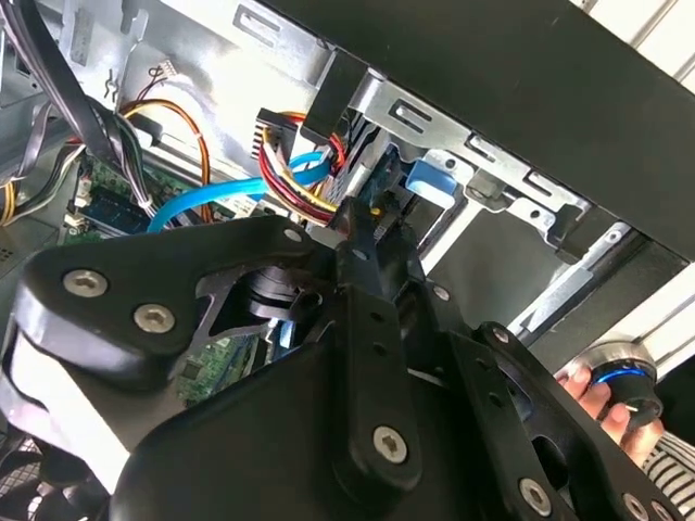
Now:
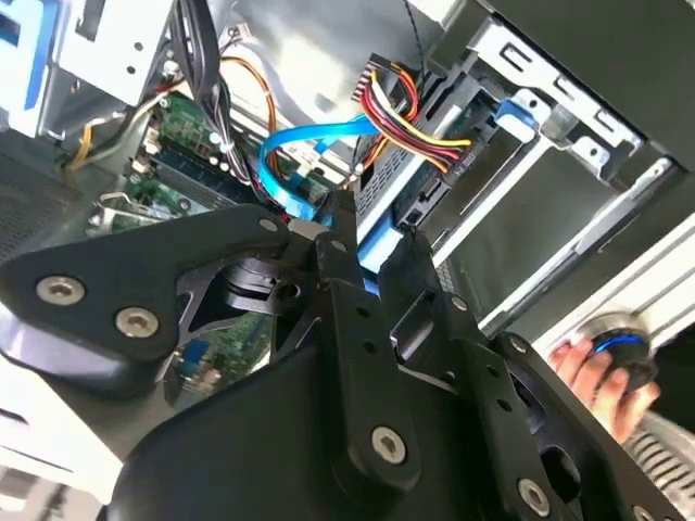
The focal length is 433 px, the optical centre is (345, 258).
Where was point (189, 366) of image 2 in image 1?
hidden
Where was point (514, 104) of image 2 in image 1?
[428, 165]
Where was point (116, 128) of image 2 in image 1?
[45, 179]
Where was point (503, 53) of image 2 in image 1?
[394, 112]
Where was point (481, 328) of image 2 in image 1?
hidden
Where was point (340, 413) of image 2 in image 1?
on the gripper
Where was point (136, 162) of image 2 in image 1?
[67, 216]
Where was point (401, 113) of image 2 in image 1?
[328, 159]
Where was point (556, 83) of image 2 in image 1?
[468, 143]
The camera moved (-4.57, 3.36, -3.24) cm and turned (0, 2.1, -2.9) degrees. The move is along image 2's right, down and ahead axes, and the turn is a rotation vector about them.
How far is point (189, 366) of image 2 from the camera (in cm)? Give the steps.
In image 1: hidden, so can't triangulate
Depth by eye ≈ 44.7 cm
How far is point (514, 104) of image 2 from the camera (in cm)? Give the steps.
In image 1: (428, 165)
Lens distortion: small
With the camera's turn undone = (428, 165) rotated by (0, -2.1, 2.9) degrees = (416, 169)
Disparity in x = 416 − 514 = -98 px
Pixels from centre = 416 − 345 = 71 px
Depth = (focal length × move right − pixels from centre × move ahead) ÷ disparity = (433 × (-4.57) − 71 × (-3.24)) ÷ (-98) = (-1978.81 − (-230.04)) ÷ (-98) = -1748.77 ÷ (-98) = 17.8 cm
